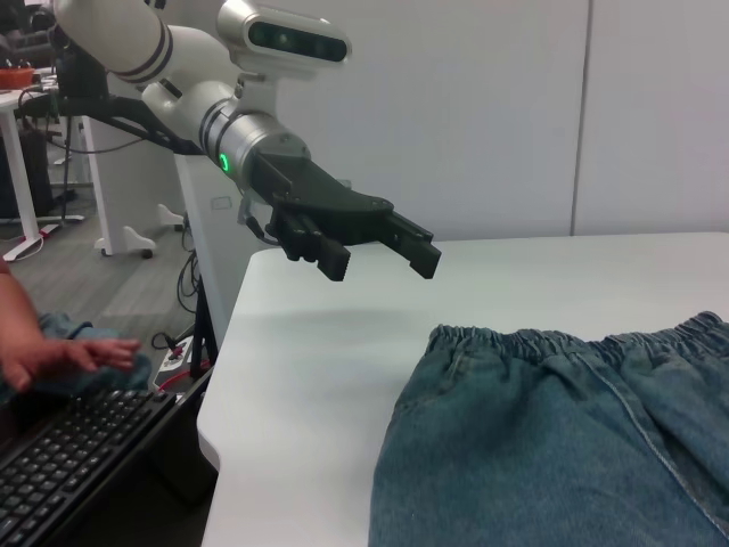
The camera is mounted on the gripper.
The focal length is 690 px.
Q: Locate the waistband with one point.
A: column 546, row 343
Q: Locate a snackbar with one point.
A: I can't spot any snackbar.
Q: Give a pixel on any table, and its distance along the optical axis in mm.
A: column 383, row 263, 769 millimeters
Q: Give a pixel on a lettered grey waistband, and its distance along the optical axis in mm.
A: I can't spot any lettered grey waistband.
